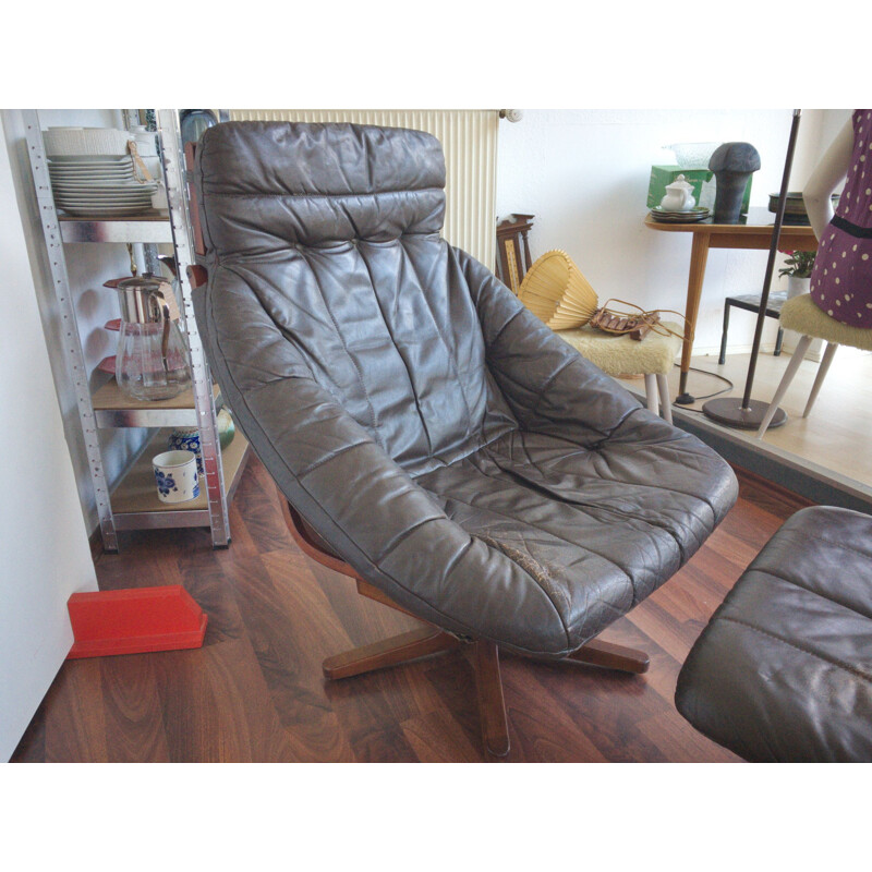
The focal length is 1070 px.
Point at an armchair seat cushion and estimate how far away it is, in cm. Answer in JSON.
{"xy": [584, 518], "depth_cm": 184.4}
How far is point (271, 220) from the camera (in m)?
1.951
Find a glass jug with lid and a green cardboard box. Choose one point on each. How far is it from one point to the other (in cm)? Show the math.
Glass jug with lid: pixel (149, 340), depth ≈ 231.8 cm
Green cardboard box: pixel (694, 179), depth ≈ 315.2 cm
Offset across the image ≈ 148.3 cm
Depth offset = 315.2 - 231.8 = 83.4 cm
Total distance = √(offset across the image² + depth offset²) = √(148.3² + 83.4²) = 170.1 cm
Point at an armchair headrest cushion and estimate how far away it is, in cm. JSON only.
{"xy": [316, 184], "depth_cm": 198.8}
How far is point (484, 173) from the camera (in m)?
3.263
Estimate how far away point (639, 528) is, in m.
1.786
